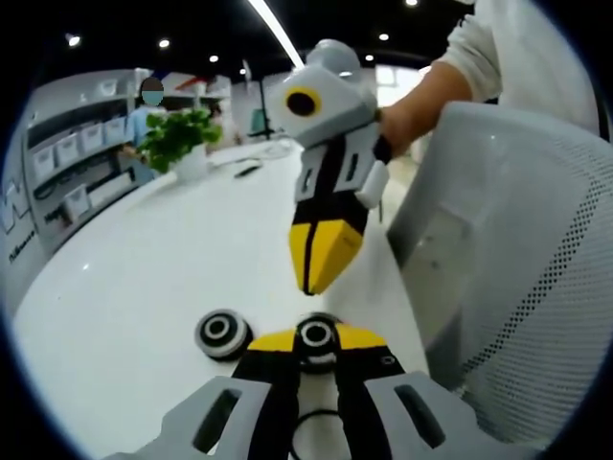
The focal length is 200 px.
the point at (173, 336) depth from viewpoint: 0.133 m
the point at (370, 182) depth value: 0.123 m
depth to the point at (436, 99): 0.178 m
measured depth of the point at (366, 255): 0.216 m
